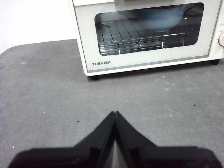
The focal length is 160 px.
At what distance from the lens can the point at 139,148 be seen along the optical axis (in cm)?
5.8

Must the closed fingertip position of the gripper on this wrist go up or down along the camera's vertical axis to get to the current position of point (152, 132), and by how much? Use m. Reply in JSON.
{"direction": "down", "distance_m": 0.047}

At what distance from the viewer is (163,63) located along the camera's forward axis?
0.38 metres

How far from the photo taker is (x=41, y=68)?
0.48 meters

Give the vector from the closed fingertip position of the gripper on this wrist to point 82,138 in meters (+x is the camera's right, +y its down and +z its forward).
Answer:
(-0.053, 0.057, 0.132)

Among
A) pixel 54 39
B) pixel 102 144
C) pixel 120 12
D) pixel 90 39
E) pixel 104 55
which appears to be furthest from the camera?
pixel 54 39

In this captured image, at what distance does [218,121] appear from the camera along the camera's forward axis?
261mm

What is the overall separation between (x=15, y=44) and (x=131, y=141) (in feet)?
2.59

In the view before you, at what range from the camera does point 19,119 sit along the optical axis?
30.3 cm

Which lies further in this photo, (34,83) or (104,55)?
(34,83)

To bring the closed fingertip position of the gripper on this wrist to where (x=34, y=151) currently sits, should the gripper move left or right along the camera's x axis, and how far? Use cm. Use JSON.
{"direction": "left", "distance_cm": 2.9}

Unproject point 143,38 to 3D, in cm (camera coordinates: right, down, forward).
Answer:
(6.3, -9.8, 34.4)

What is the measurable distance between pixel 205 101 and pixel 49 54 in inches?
20.04

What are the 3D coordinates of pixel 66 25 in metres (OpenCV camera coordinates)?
(-0.208, -0.252, 0.687)

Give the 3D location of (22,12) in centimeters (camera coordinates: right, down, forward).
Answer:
(-37.1, -28.8, 64.1)

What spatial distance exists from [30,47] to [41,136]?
51.9cm

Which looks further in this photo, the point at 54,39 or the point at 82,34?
the point at 54,39

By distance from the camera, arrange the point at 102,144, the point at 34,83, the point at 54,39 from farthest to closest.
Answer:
the point at 54,39 → the point at 34,83 → the point at 102,144

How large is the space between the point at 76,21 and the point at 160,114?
0.770ft

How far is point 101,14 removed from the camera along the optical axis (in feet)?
1.00

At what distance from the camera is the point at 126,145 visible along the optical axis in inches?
3.15

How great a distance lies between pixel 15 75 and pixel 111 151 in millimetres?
453

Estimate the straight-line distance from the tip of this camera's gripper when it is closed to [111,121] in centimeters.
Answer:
1.5

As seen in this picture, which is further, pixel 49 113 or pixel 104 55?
pixel 104 55

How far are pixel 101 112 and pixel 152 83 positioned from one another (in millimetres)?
140

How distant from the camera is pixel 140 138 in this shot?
0.286 feet

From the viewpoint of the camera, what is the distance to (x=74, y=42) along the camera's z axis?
2.194 ft
